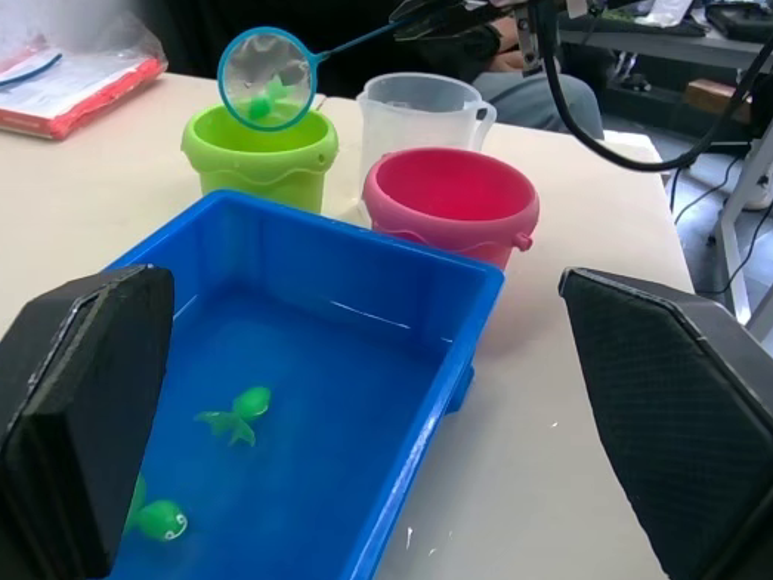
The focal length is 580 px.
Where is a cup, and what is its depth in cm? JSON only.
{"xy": [280, 167], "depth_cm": 42.1}
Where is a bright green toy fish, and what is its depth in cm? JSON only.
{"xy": [250, 406], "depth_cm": 31.0}
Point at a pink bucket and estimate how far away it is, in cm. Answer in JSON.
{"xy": [460, 201], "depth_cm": 43.2}
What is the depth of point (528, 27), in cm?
31.4
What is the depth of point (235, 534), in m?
0.258
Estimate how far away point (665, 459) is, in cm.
7.1
